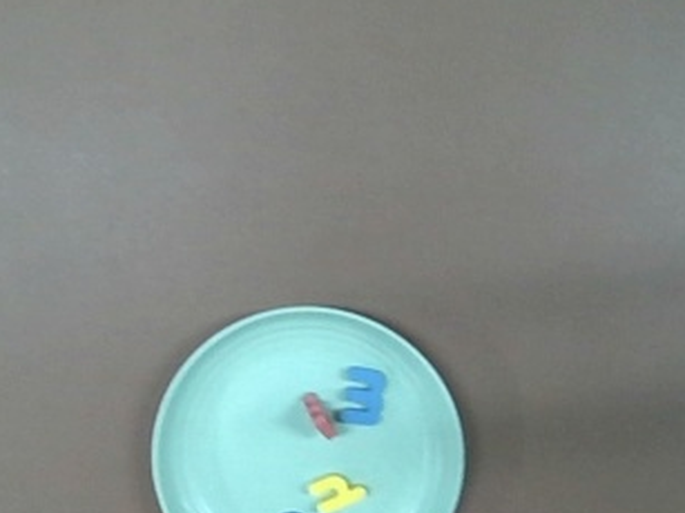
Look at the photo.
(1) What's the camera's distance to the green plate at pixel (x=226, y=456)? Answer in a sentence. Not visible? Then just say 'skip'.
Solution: It's 56.5 centimeters away.
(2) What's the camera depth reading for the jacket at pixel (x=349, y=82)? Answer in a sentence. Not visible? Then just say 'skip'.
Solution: skip
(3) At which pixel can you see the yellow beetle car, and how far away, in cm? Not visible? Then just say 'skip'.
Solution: skip
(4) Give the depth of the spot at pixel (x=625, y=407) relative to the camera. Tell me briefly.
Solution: Depth: 57.7 centimeters.
